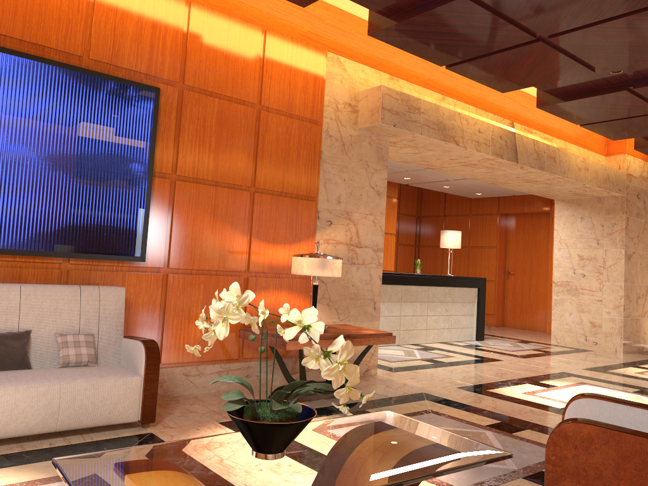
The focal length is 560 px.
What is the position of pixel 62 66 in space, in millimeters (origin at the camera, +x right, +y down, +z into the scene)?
(-1956, -1150, 4191)

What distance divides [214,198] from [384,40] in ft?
6.95

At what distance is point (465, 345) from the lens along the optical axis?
947 centimetres

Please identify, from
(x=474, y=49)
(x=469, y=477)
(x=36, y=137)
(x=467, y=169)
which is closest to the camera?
(x=469, y=477)

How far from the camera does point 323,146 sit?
19.5 ft

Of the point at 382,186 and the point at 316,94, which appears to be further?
the point at 382,186

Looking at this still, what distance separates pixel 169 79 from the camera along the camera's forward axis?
479 centimetres

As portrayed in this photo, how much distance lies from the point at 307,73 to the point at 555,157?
14.7 feet

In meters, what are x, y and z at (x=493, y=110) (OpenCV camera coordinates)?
(2.39, -1.56, 7.93)

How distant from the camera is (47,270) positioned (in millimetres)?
4150

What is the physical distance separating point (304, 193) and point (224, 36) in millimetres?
1680

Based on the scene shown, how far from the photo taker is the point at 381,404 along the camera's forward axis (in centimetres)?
495

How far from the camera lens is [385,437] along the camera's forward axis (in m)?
2.34

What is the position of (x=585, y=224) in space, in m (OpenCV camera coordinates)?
(4.83, 0.08, 10.38)

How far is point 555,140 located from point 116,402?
7813 millimetres

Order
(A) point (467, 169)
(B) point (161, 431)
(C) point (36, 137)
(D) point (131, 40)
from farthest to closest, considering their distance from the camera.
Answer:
(A) point (467, 169) → (D) point (131, 40) → (C) point (36, 137) → (B) point (161, 431)

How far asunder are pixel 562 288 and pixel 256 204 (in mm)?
7495

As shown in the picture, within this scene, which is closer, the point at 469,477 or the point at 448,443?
the point at 448,443

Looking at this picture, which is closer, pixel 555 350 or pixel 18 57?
pixel 18 57

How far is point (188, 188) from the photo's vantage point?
16.0 ft

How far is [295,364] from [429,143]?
3066 millimetres

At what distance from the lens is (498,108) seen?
8.01 meters

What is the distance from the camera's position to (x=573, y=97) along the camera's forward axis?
653 cm
